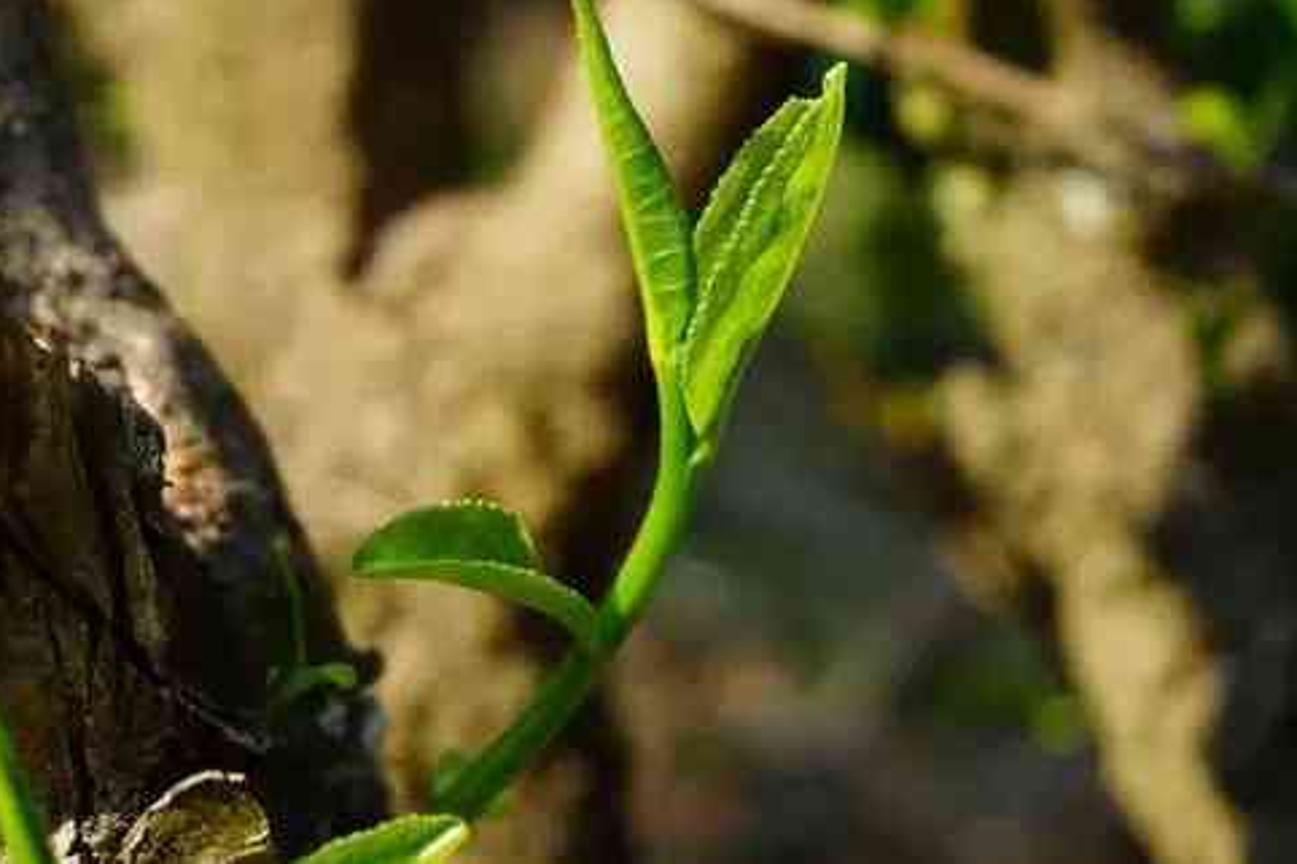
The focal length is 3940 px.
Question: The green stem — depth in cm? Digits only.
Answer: 29.6

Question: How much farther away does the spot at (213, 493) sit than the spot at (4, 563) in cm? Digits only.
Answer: 5.4

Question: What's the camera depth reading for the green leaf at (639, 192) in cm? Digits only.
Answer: 28.2

